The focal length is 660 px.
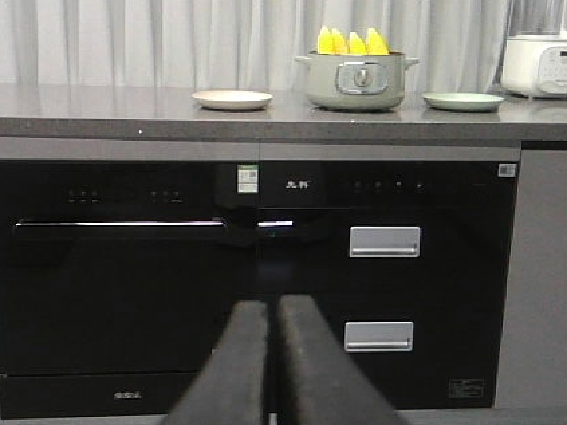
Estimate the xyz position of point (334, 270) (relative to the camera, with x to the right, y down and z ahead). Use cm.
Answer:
(11.5, 13.0, 151.6)

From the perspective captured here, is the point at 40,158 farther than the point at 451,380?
No

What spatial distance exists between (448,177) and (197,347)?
0.681 meters

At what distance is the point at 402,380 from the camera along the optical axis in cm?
162.1

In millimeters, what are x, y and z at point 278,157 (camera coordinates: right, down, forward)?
(-11, -117, 1419)

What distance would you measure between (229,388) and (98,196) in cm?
137.7

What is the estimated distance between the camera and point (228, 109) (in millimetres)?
1575

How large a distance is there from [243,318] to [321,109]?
153.5 cm

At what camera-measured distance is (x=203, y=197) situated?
1.435 m

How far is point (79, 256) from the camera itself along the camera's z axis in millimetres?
1446

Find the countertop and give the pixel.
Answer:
(59, 105)

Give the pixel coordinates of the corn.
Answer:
(351, 43)

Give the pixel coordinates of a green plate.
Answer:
[463, 102]

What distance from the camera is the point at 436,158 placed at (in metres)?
1.450

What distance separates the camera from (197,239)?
1.462 metres

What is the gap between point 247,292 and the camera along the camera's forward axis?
4.936ft

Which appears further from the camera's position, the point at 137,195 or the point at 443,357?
the point at 443,357

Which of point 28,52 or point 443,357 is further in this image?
point 28,52

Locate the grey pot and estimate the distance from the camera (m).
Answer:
(355, 81), 1.588 m

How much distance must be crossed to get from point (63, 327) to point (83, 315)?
0.052m

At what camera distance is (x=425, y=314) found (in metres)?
1.567

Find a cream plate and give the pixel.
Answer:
(233, 99)
